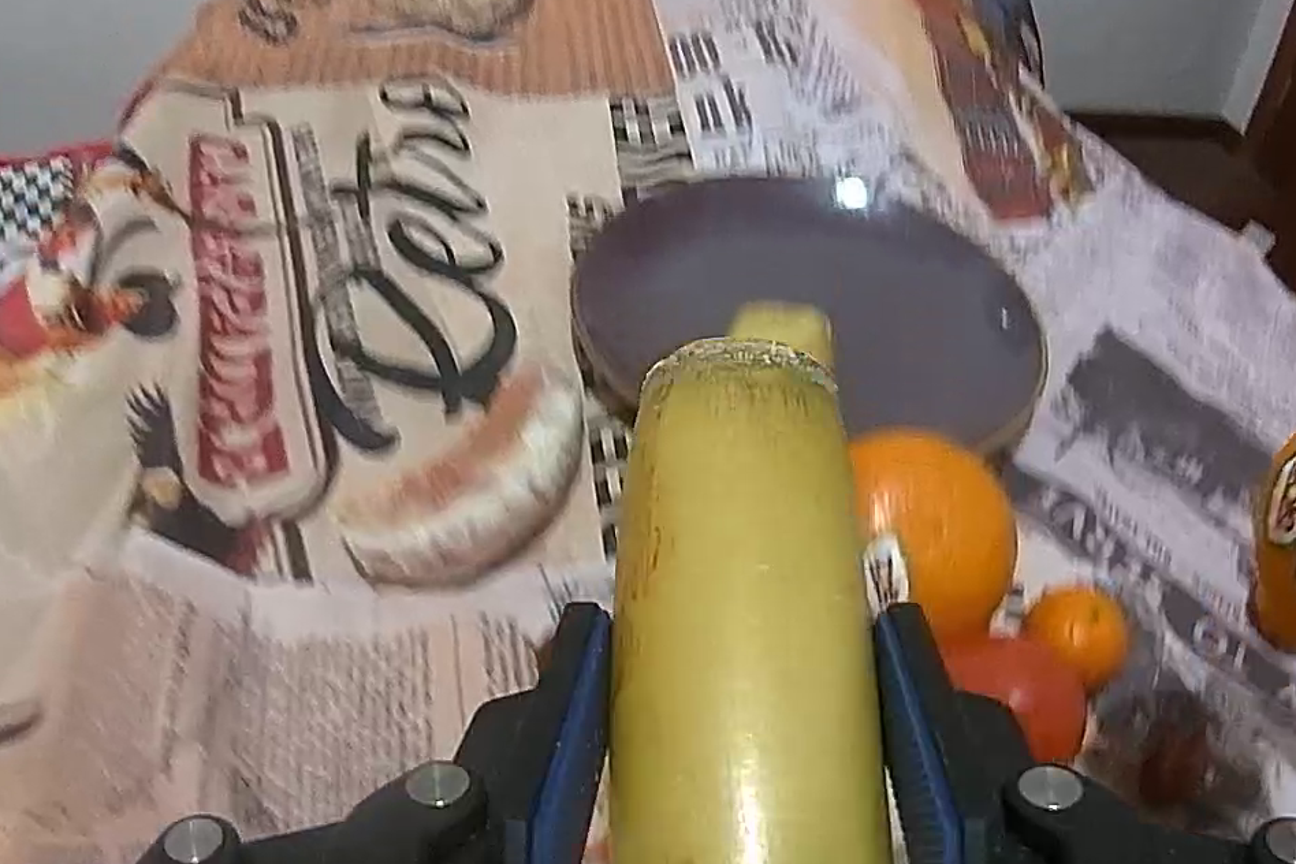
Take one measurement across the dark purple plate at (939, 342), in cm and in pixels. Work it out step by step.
True size ≈ 19.7 cm
Edges: (575, 274), (1040, 331)
Apparent size = √((1040 − 575)² + (331 − 274)²) = 468 px
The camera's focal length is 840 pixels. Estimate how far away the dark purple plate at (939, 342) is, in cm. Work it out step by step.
Distance = focal length × true size / apparent size = 840 × 19.7 / 468 = 35.4 cm
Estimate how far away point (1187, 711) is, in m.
0.237
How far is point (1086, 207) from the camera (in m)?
0.455
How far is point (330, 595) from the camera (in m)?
0.236
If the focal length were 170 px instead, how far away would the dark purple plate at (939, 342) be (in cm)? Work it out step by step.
Distance = focal length × true size / apparent size = 170 × 19.7 / 468 = 7.2 cm
